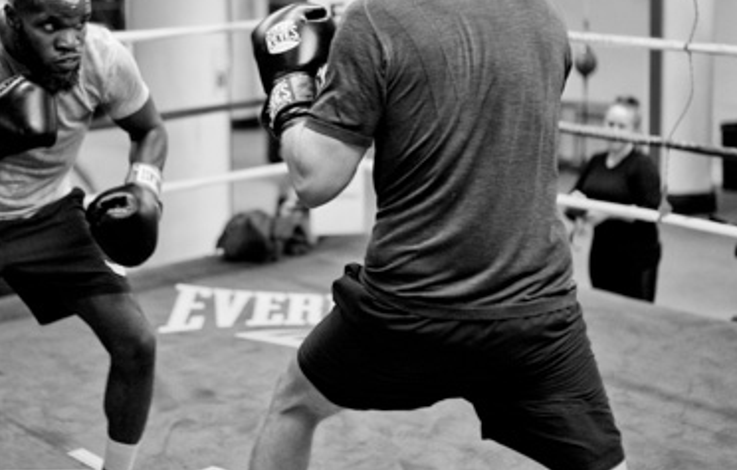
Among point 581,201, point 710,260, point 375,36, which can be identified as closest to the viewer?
point 375,36

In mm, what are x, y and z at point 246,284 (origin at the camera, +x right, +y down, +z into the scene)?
(-431, 175, 4895)

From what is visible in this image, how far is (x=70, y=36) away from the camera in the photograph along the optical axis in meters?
2.73

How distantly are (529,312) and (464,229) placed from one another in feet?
0.55

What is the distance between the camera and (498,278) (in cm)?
216

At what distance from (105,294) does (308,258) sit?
7.35 feet

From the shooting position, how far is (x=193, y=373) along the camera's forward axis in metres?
4.02

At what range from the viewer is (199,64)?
27.9ft

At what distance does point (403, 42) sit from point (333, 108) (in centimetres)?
15

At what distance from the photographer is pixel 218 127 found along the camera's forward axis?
28.6 feet

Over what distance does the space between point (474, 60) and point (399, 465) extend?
4.96 ft

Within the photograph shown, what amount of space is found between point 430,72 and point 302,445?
69 centimetres

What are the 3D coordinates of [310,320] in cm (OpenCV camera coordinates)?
(-19, 28, 452)

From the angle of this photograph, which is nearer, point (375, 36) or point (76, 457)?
point (375, 36)

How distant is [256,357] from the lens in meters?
4.16

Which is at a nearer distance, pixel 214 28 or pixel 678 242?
pixel 214 28

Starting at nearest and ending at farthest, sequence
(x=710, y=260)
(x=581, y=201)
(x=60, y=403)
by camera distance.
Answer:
1. (x=60, y=403)
2. (x=581, y=201)
3. (x=710, y=260)

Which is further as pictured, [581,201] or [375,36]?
[581,201]

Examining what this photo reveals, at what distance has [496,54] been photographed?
6.89 feet

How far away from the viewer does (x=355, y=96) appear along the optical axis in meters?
2.09

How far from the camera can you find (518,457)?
3.42 m

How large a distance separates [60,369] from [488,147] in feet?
7.43

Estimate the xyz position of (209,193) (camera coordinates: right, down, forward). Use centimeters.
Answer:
(-103, -27, 892)
